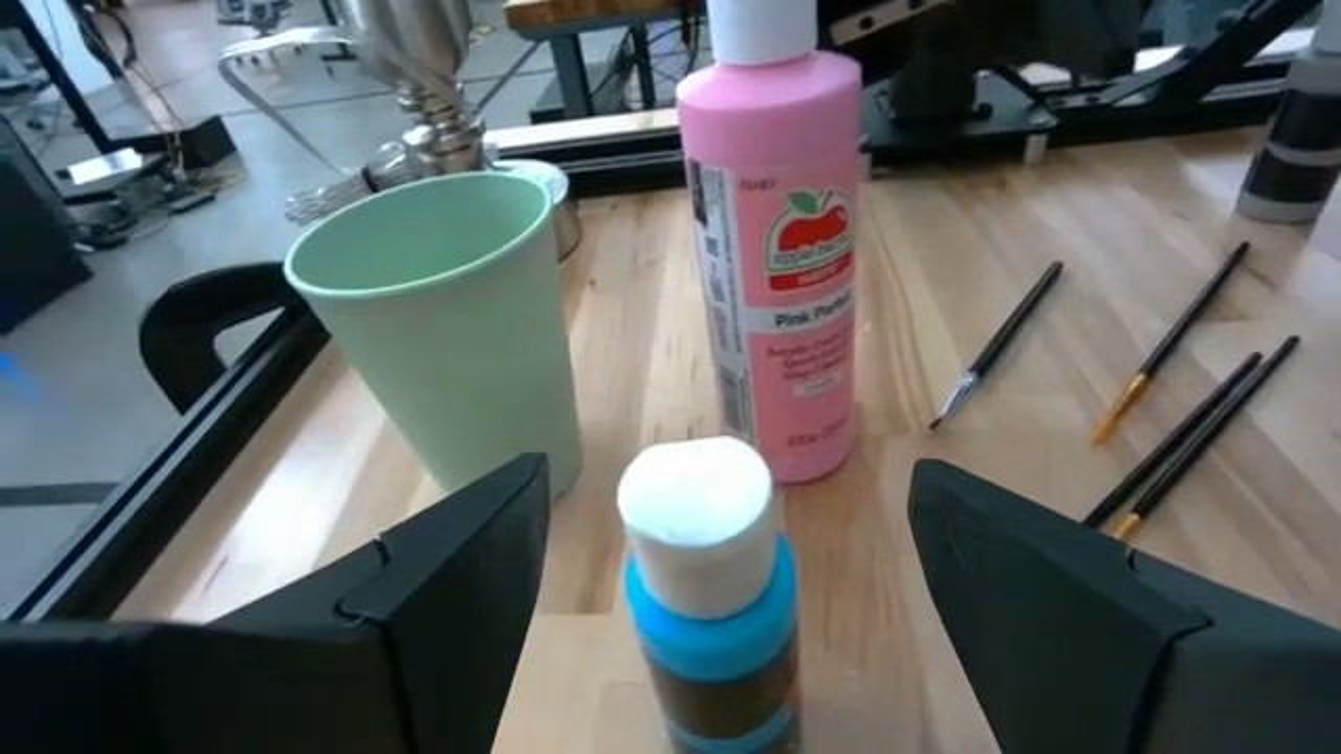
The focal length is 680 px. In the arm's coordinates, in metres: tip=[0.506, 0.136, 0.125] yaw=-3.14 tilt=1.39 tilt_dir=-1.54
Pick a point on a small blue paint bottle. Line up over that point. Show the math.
Small blue paint bottle: pixel (705, 597)
Going straight down, the gripper lands at: (743, 536)
Offset right in the picture ≈ -0.009 m
Offset up in the picture ≈ -0.002 m
Picture right, in the arm's axes = (cos(yaw), sin(yaw)) = (cos(-3.14), sin(-3.14)) = (-1.000, -0.002)
Picture up, in the arm's axes = (-sin(yaw), cos(yaw)) = (0.002, -1.000)
Move = offset right · picture right + offset up · picture up = -0.009 · (-1.000, -0.002) + (-0.002) · (0.002, -1.000) = (0.009, 0.002) m
Goal = tip + move = (0.506, 0.136) + (0.009, 0.002) = (0.515, 0.138) m
Distance to move = √(0.009² + 0.002²) = 0.009 m
Lined up before the move (within 0.02 m)? 0.009 < 0.02, so yes
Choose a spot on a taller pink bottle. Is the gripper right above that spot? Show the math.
Taller pink bottle: pixel (780, 250)
Going straight down, the gripper lands at: (743, 536)
Offset right in the picture ≈ 0.019 m
Offset up in the picture ≈ 0.096 m
Picture right, in the arm's axes = (cos(yaw), sin(yaw)) = (cos(-3.14), sin(-3.14)) = (-1.000, -0.002)
Picture up, in the arm's axes = (-sin(yaw), cos(yaw)) = (0.002, -1.000)
Move = offset right · picture right + offset up · picture up = 0.019 · (-1.000, -0.002) + 0.096 · (0.002, -1.000) = (-0.019, -0.096) m
Goal = tip + move = (0.506, 0.136) + (-0.019, -0.096) = (0.487, 0.040) m
Distance to move = √((-0.019)² + (-0.096)²) = 0.098 m
Lined up (within 0.02 m)? 0.098 ≥ 0.02, so no
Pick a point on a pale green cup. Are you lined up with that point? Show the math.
Pale green cup: pixel (447, 334)
Going straight down, the gripper lands at: (743, 536)
Offset right in the picture ≈ -0.076 m
Offset up in the picture ≈ 0.088 m
Picture right, in the arm's axes = (cos(yaw), sin(yaw)) = (cos(-3.14), sin(-3.14)) = (-1.000, -0.002)
Picture up, in the arm's axes = (-sin(yaw), cos(yaw)) = (0.002, -1.000)
Move = offset right · picture right + offset up · picture up = -0.076 · (-1.000, -0.002) + 0.088 · (0.002, -1.000) = (0.076, -0.088) m
Goal = tip + move = (0.506, 0.136) + (0.076, -0.088) = (0.582, 0.048) m
Distance to move = √(0.076² + (-0.088)²) = 0.116 m
Lined up (within 0.02 m)? 0.116 ≥ 0.02, so no
